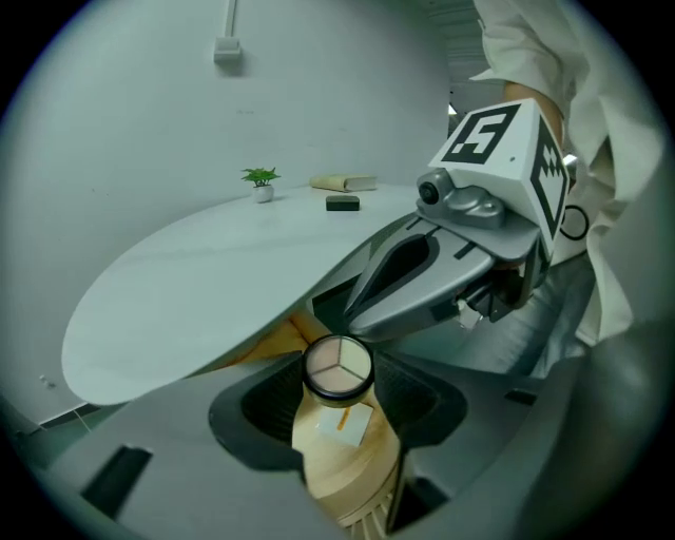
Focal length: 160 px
Q: If you stretched a string from the spot at 333,295 straight to the round makeup compact at 338,367, how long would it be?
A: Around 114.9 centimetres
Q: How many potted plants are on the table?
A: There is one potted plant on the table.
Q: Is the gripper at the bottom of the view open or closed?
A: Partly closed, around a round object.
Q: Give the depth of the spot at 333,295 relative to the camera.
A: Around 123.7 centimetres
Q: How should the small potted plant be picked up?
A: Gently, by its white pot, keeping it upright.
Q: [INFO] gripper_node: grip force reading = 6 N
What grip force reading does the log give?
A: The log gives a grip force reading of 6 N.
Q: how far is the spot at 432,305 from the spot at 403,314 in real life
A: Around 1.8 centimetres
